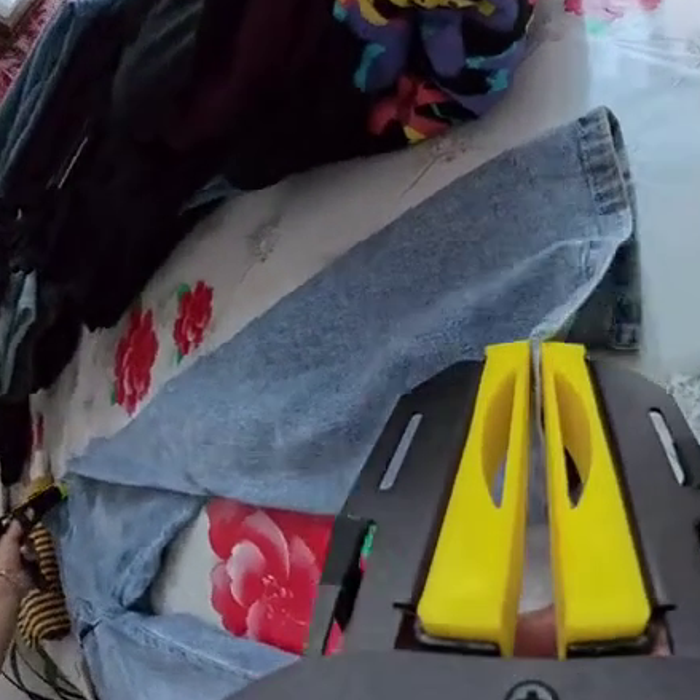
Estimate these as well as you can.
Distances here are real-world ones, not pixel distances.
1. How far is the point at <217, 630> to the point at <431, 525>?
It comes to 36.4 cm.
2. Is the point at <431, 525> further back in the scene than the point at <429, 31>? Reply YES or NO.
NO.
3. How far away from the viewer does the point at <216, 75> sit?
27.2 cm or so.
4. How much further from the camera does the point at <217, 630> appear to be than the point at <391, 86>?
9.3 cm farther.
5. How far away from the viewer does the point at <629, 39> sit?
It's roughly 19.8 cm from the lens.
